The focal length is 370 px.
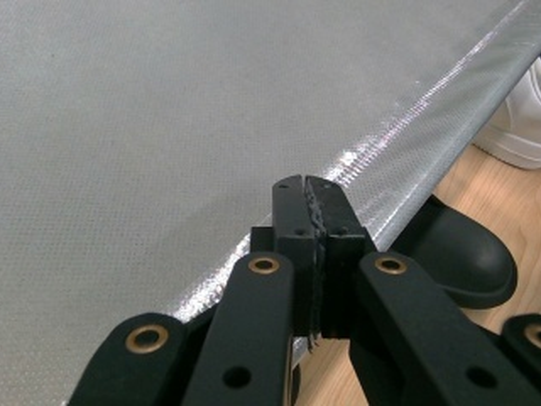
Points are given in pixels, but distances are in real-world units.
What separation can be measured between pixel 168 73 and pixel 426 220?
0.265m

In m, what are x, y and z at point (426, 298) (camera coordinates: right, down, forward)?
(0.028, 0.017, 0.065)

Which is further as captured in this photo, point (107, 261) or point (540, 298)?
point (540, 298)

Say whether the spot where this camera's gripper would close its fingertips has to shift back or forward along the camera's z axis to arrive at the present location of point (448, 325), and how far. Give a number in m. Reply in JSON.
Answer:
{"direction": "back", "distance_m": 0.053}

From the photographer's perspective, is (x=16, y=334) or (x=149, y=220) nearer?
(x=16, y=334)

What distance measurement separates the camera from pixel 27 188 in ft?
0.435

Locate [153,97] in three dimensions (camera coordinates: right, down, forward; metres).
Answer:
(-0.056, -0.050, 0.174)

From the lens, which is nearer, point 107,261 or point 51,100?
point 107,261

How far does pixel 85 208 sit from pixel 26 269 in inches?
1.13

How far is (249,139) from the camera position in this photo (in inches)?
6.71

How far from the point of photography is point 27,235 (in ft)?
0.393

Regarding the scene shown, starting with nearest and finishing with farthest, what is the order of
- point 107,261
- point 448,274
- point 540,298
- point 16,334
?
point 16,334 → point 107,261 → point 448,274 → point 540,298

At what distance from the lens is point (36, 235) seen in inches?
4.74

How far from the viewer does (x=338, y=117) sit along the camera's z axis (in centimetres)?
18.4

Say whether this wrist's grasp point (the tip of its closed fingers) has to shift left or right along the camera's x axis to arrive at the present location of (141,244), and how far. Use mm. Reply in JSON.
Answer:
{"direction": "left", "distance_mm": 54}

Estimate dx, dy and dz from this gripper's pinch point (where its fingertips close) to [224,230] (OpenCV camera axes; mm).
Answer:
(-26, 8, 26)

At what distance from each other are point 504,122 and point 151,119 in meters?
0.382

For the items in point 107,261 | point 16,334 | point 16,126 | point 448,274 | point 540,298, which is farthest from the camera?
point 540,298

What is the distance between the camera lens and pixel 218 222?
0.140 m

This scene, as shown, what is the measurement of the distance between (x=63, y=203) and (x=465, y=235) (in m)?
0.326

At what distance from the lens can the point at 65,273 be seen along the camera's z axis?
113 millimetres

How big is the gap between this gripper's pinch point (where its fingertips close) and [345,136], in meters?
0.080

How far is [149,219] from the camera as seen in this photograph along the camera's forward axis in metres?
0.135

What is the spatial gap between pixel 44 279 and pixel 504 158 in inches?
18.45

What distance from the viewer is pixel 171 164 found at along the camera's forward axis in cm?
15.6

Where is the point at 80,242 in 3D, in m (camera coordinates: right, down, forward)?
(-0.064, 0.013, 0.122)
